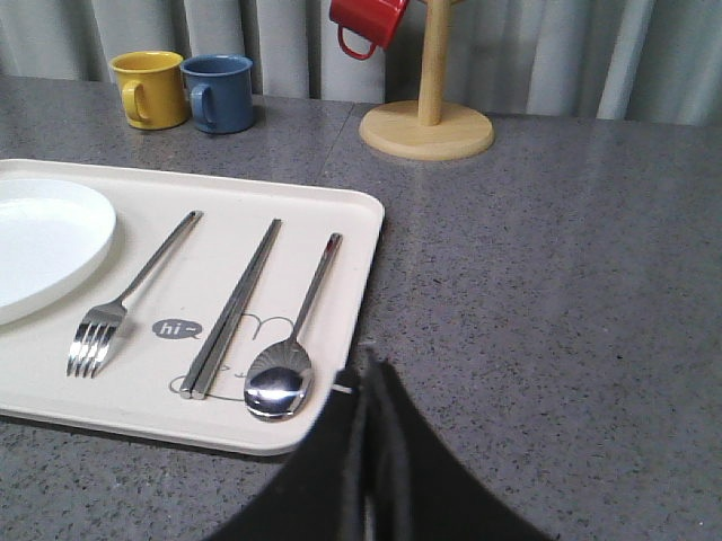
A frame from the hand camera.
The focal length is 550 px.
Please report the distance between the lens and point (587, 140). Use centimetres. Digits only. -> 61.5
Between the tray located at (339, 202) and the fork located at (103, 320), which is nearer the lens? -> fork
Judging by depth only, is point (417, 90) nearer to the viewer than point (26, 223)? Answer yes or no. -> No.
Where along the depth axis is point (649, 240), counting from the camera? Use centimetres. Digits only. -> 45.1
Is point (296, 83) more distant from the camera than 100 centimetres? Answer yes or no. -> No.
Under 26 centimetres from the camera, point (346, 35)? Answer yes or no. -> No.
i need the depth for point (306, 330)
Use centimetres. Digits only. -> 35.6
